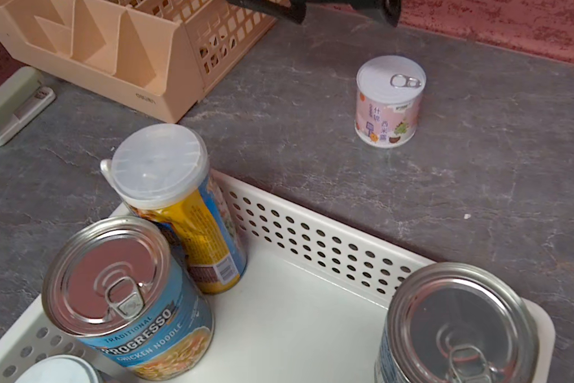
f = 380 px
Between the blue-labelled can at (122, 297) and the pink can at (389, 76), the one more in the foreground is the blue-labelled can.
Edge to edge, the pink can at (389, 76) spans 6.8 centimetres.
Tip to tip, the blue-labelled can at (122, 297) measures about 12.9 centimetres.
